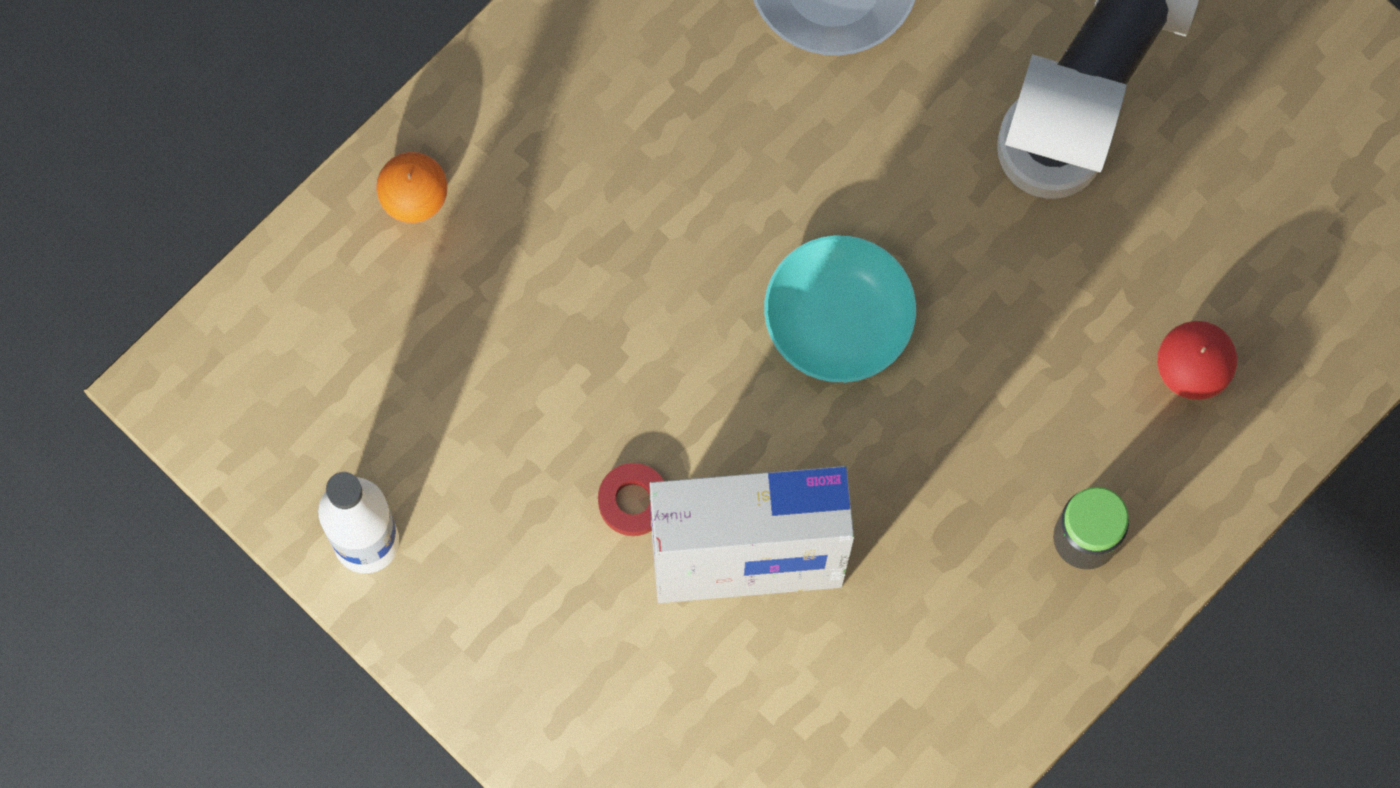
The image puts the jar located at <1091, 528> at a depth of 10.5 ft.
The camera sees the box located at <751, 534> at a depth of 10.0 ft.
Between the spot at <306, 618> and the spot at <418, 216>, the one that lies farther from the camera is the spot at <306, 618>.
